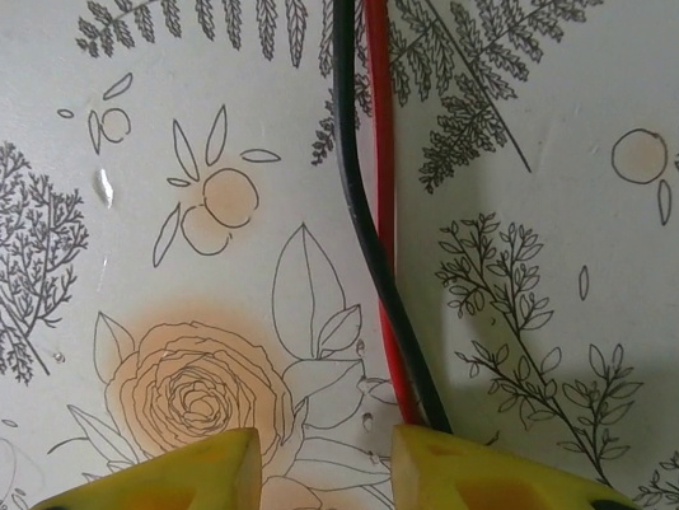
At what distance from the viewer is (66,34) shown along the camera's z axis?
84 millimetres

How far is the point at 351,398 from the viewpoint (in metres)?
0.095

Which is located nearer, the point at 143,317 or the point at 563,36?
the point at 563,36

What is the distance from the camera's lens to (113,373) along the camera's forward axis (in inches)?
3.96

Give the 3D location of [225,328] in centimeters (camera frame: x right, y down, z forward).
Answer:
(-2.2, 1.4, 9.5)

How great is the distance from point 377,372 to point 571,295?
0.036 m

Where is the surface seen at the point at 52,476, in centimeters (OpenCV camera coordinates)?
(-6.6, 5.1, 11.0)

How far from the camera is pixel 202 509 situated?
0.208ft

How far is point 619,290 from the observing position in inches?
3.28

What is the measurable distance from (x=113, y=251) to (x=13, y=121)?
30mm

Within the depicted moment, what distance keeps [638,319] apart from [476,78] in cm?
4.8

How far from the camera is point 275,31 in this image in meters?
0.080

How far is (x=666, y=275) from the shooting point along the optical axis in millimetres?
82

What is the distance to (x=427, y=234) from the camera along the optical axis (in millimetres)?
85

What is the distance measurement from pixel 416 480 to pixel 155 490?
3.8cm

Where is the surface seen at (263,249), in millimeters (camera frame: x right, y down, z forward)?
(-14, -1, 89)

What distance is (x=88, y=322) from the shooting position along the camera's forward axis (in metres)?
0.098

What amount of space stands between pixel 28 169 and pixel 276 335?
2.23 inches

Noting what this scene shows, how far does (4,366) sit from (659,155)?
13.1cm

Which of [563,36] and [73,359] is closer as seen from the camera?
[563,36]
